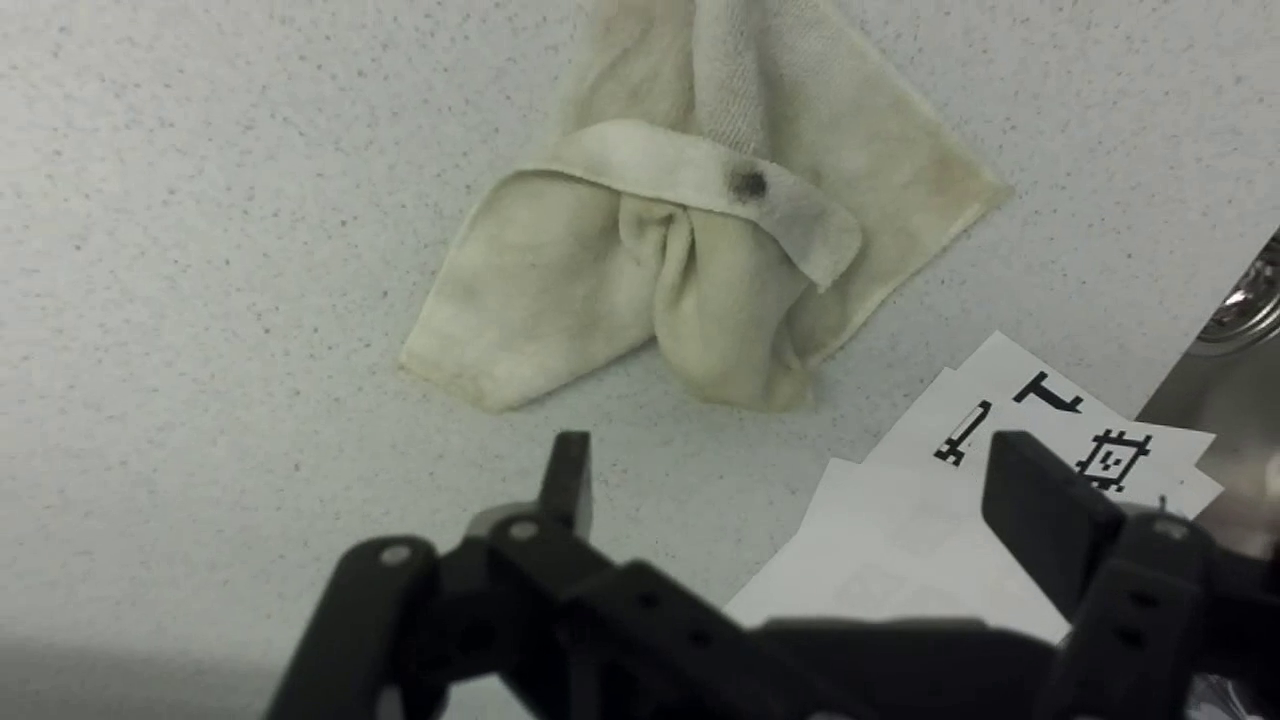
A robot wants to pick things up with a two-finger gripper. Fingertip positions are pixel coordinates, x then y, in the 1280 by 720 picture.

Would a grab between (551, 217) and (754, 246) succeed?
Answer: No

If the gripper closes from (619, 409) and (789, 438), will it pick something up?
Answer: No

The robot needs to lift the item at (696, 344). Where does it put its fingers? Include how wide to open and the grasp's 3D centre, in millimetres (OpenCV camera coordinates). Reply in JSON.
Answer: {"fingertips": [[638, 274], [833, 292]], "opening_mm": 90, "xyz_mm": [43, -35, 328]}

